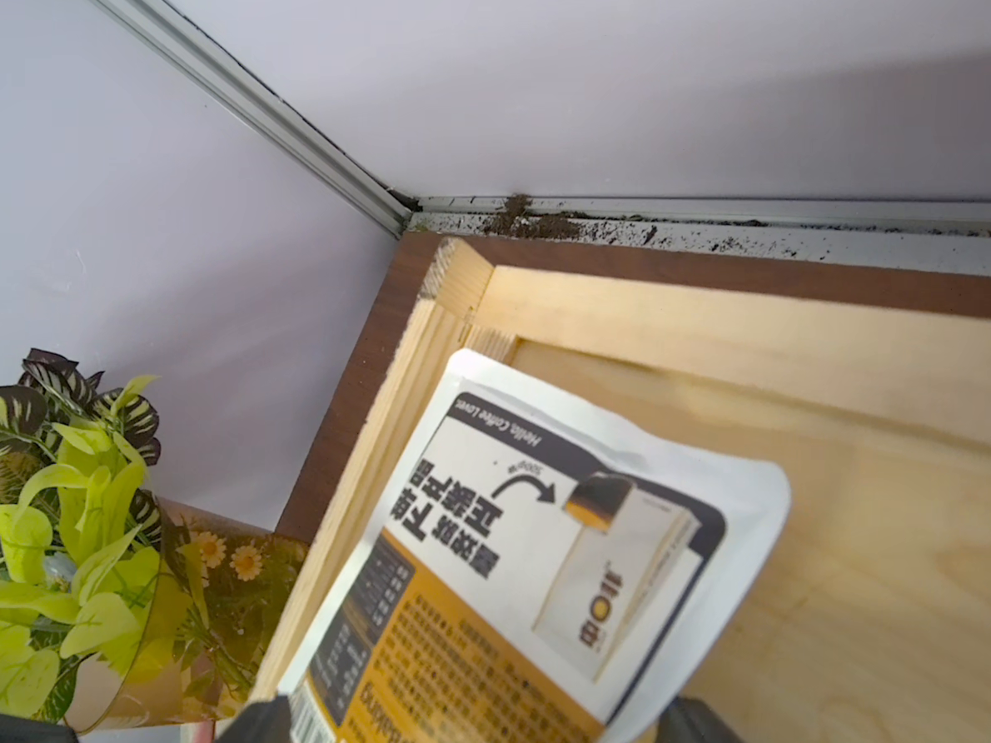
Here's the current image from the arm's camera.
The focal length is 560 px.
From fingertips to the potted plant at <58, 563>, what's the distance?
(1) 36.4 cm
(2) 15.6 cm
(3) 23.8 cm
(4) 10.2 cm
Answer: 1
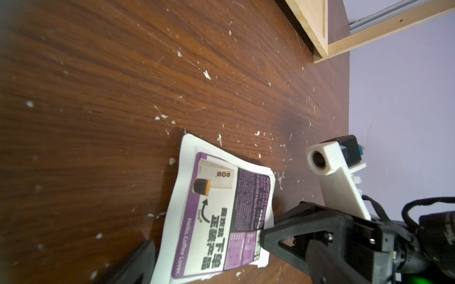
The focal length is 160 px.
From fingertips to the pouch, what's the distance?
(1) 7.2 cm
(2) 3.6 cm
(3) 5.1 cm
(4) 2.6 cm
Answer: 4
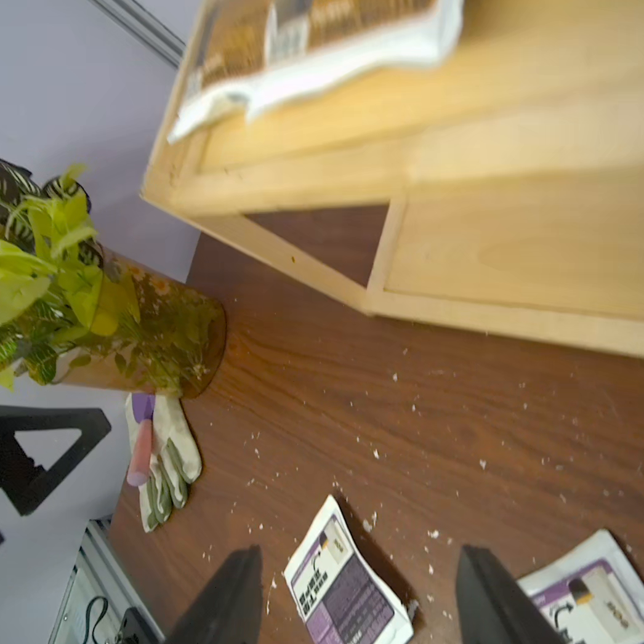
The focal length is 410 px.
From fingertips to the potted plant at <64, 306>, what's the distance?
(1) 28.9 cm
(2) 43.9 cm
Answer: 2
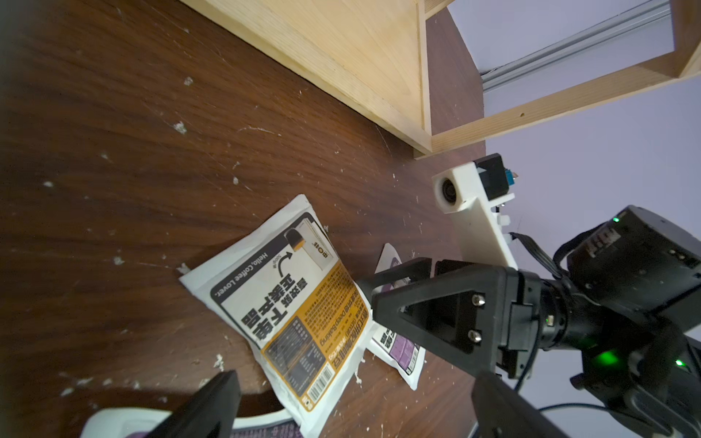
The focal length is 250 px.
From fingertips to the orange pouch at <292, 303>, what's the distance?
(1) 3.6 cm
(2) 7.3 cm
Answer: 2
